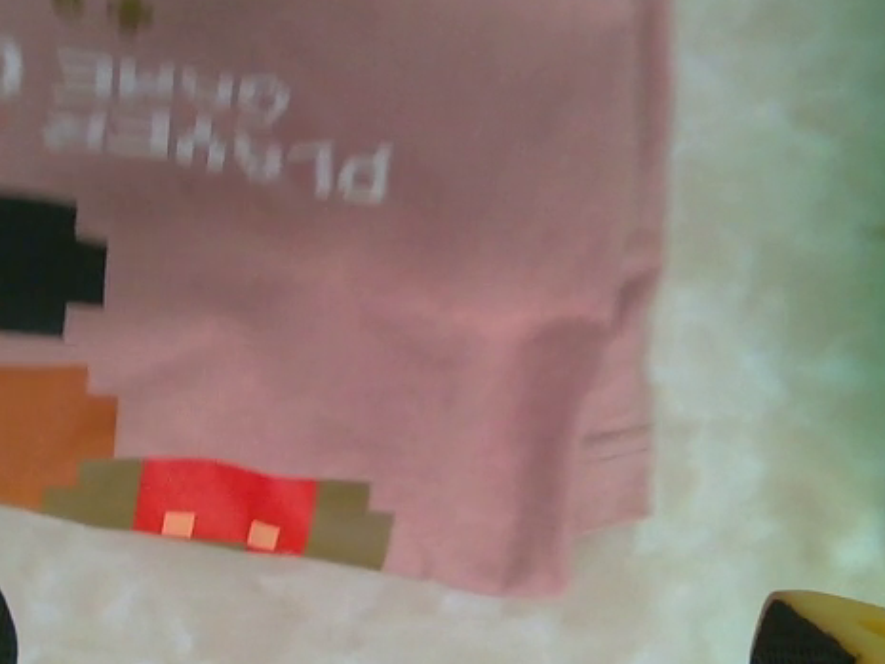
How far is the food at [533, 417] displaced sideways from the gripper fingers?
Food not found.

Need the left-right offset of the dusty pink t-shirt at [351, 269] wrt the fingertips.
8mm left.

